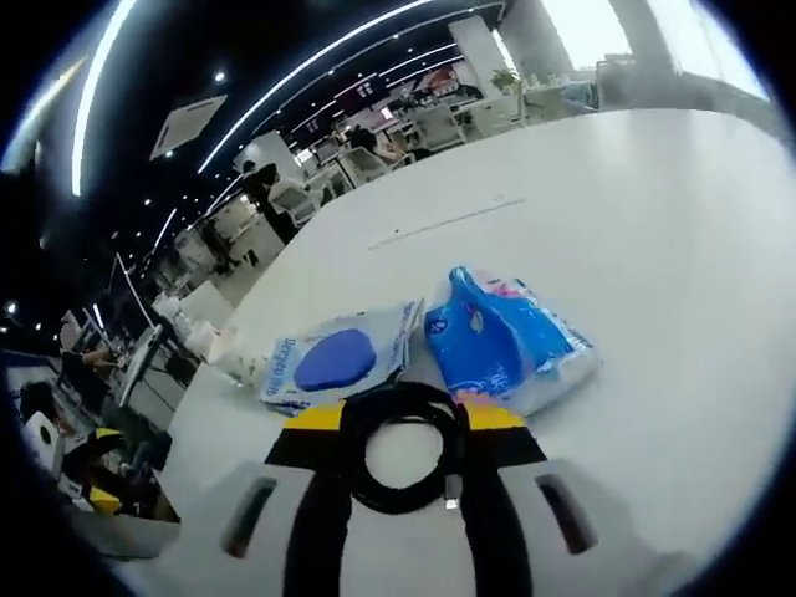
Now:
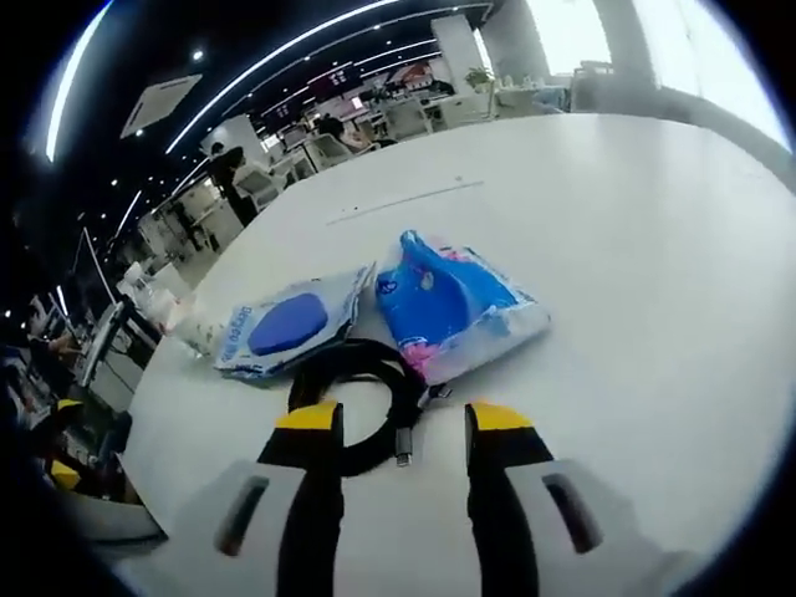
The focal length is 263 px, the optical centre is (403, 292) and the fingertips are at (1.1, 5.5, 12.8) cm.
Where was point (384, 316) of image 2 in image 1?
[434, 356]
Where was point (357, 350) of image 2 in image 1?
[407, 392]
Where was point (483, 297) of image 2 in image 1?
[535, 347]
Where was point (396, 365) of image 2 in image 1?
[445, 408]
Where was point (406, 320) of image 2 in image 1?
[457, 363]
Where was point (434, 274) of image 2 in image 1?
[483, 314]
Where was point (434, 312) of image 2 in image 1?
[485, 356]
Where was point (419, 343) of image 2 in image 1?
[471, 391]
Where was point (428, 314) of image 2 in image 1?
[479, 357]
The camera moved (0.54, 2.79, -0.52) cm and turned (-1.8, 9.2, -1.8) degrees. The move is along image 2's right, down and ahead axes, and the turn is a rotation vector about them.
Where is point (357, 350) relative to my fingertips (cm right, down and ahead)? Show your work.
Same point in image 1: (407, 392)
Lens distortion: too large to triangulate
Depth by eye ≈ 20.7 cm
Right of the camera ≈ -3.7 cm
Down from the camera ≈ 4.7 cm
From the fingertips = (right, down, depth) − fingertips = (-3.7, 4.7, 20.7) − (1.1, 5.5, 12.8) = (-4.8, -0.8, 7.9) cm
Is that point where the fingertips would close? no
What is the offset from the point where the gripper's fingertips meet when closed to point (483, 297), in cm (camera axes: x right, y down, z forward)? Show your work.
Same point in image 1: (535, 347)
Lens distortion: too large to triangulate
Depth by eye ≈ 16.7 cm
Right of the camera ≈ 5.3 cm
Down from the camera ≈ 0.3 cm
From the fingertips = (right, down, depth) − fingertips = (5.3, 0.3, 16.7) − (1.1, 5.5, 12.8) = (4.2, -5.2, 3.9) cm
Is that point where the fingertips would close? no
